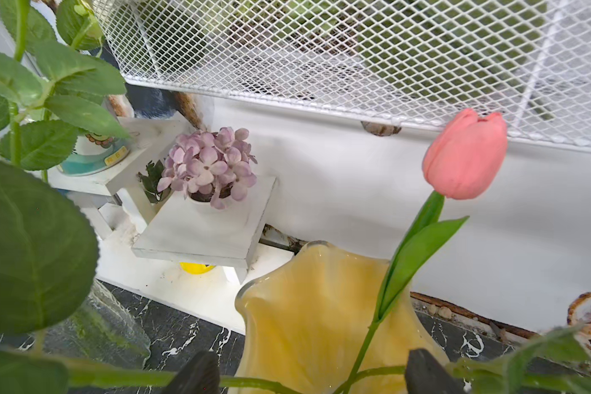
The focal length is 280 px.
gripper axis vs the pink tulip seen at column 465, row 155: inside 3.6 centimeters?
no

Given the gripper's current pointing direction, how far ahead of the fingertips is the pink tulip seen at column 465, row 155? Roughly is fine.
The pink tulip seen at column 465, row 155 is 3 inches ahead.

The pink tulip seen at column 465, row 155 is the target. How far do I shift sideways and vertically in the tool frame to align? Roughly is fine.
It's 3 inches to the right and 2 inches up in the gripper's frame.

